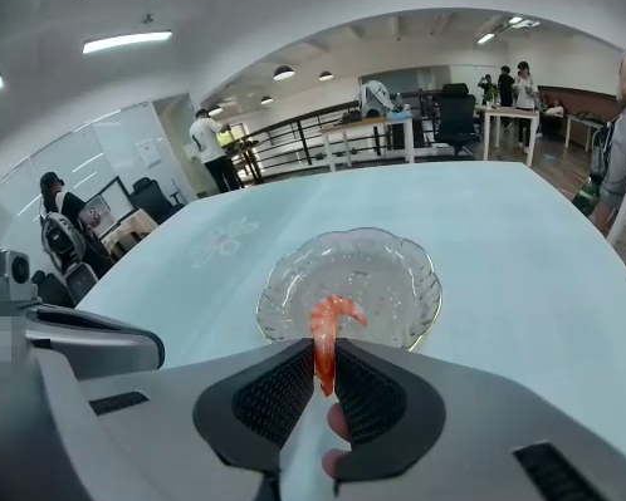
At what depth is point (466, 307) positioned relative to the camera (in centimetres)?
12.7

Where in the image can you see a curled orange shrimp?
(332, 320)

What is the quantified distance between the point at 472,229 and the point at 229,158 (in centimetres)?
291.6

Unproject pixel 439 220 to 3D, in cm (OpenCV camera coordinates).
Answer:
(16.6, -3.9, 21.8)

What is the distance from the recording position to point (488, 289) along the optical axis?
128 millimetres

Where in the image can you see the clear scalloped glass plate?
(421,286)

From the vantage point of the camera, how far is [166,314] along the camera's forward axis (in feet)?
0.79

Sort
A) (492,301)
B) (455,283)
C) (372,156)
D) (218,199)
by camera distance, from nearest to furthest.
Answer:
(492,301), (455,283), (218,199), (372,156)

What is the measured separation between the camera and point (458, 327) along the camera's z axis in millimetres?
119

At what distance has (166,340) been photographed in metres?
0.20

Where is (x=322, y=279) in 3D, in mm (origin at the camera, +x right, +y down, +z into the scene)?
(10, 30, 196)

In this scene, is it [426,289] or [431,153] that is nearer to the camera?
[426,289]

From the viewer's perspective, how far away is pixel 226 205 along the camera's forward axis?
0.54m

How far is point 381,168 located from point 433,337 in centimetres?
38.4

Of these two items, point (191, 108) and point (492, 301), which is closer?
point (492, 301)

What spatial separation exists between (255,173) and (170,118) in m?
2.21

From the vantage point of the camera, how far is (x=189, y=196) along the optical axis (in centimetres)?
296.2

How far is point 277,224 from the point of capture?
342mm

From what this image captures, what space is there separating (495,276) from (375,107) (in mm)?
2054
